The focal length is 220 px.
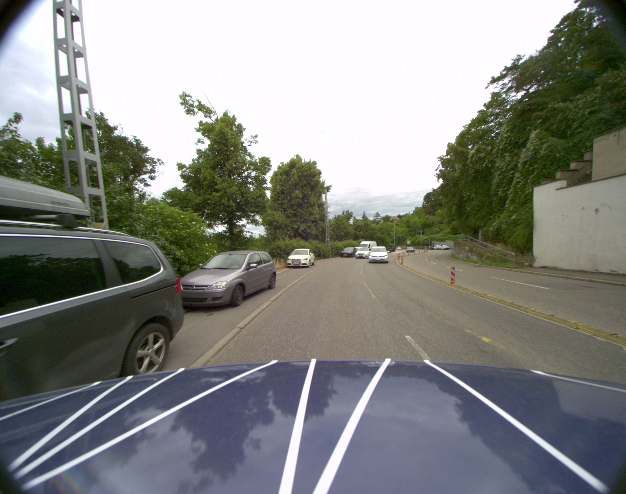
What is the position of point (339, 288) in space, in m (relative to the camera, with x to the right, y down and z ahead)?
(1.01, 1.56, 8.69)

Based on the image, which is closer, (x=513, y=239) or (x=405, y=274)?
(x=405, y=274)

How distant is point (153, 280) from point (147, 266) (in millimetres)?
198

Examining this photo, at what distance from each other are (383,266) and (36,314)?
57.4 ft

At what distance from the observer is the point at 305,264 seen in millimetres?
15778

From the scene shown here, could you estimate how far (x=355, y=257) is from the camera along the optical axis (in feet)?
104

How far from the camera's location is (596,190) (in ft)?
34.6

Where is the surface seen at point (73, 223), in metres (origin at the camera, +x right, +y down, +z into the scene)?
(-2.56, -0.27, 2.34)

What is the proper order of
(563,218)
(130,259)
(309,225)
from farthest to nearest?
(309,225), (563,218), (130,259)

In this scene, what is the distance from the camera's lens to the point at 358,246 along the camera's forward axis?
135 feet

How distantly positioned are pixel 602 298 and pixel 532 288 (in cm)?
173

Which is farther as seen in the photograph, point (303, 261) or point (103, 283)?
point (303, 261)

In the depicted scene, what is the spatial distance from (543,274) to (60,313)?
17325 millimetres

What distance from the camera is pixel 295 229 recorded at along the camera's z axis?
1111 inches

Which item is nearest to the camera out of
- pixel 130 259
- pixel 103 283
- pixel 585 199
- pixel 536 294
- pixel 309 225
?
pixel 103 283

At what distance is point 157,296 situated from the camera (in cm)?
271

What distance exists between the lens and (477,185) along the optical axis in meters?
23.2

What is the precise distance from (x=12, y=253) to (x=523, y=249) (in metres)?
21.6

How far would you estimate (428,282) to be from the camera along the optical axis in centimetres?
994

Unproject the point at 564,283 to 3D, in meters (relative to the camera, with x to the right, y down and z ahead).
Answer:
(10.85, 1.46, 9.54)

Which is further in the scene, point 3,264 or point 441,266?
point 441,266

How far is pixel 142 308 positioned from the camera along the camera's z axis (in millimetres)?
2469

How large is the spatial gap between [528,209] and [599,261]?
5.07m
